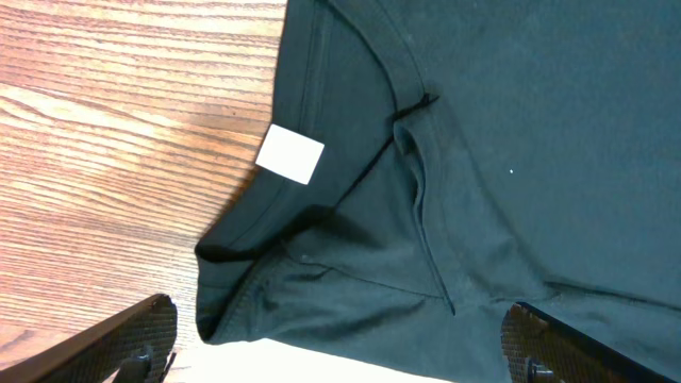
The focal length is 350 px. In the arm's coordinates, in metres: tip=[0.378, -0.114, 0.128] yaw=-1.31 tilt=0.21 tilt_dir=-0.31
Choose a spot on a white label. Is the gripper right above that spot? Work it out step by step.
White label: pixel (289, 153)
Where the gripper would land: (317, 186)
Gap right in the image ≈ -0.017 m
Gap up in the image ≈ 0.022 m
Image right, in the arm's axes = (cos(yaw), sin(yaw)) = (cos(-1.31), sin(-1.31)) = (0.258, -0.966)
Image up, in the arm's axes = (-sin(yaw), cos(yaw)) = (0.966, 0.258)
Move = gap right × image right + gap up × image up = -0.017 × (0.258, -0.966) + 0.022 × (0.966, 0.258) = (0.017, 0.022) m
New position = tip + move = (0.378, -0.114) + (0.017, 0.022) = (0.395, -0.092) m
Distance to move = √(0.017² + 0.022²) = 0.028 m
Lined up (within 0.02 m)? 0.028 ≥ 0.02, so no
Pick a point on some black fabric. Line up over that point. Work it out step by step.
Black fabric: pixel (487, 200)
Where the gripper would land: (317, 186)
Gap right in the image ≈ 0.117 m
Gap up in the image ≈ -0.012 m
Image right, in the arm's axes = (cos(yaw), sin(yaw)) = (cos(-1.31), sin(-1.31)) = (0.258, -0.966)
Image up, in the arm's axes = (-sin(yaw), cos(yaw)) = (0.966, 0.258)
Move = gap right × image right + gap up × image up = 0.117 × (0.258, -0.966) + (-0.012) × (0.966, 0.258) = (0.019, -0.116) m
New position = tip + move = (0.378, -0.114) + (0.019, -0.116) = (0.397, -0.230) m
Distance to move = √(0.019² + (-0.116)²) = 0.118 m
Already lined up (within 0.02 m)? 0.118 ≥ 0.02, so no
